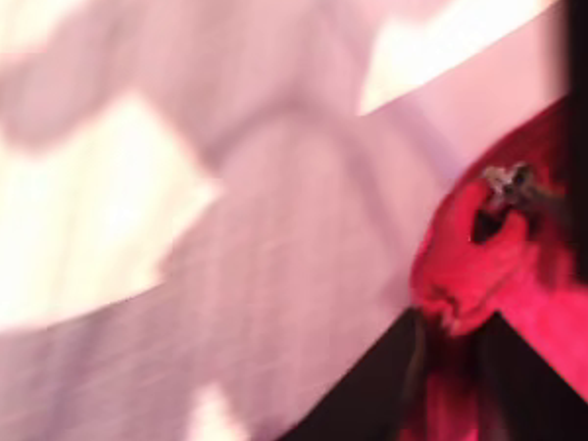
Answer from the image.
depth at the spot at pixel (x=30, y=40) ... 20.2cm.
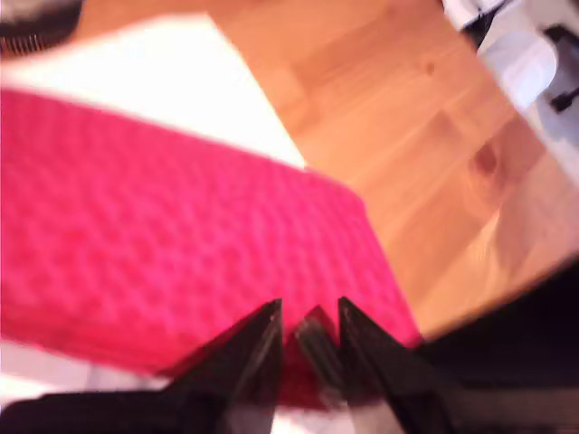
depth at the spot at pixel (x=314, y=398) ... 12.6cm.
